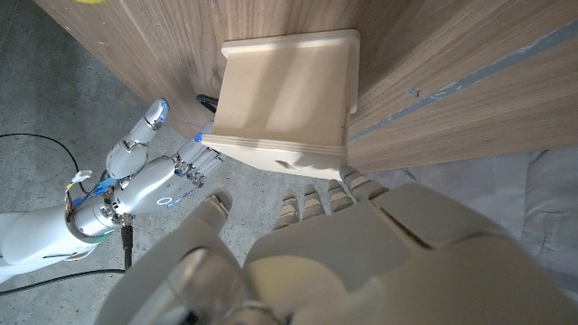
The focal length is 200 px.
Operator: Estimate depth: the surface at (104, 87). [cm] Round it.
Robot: Approximately 71cm.
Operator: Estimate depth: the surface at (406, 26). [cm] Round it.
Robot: Approximately 16cm.
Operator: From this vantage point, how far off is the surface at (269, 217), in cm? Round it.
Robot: Approximately 81cm.
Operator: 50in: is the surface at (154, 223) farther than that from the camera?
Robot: No.
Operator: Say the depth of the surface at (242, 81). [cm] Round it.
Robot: Approximately 19cm.
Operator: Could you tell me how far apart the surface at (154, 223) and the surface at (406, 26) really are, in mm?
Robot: Approximately 813mm.
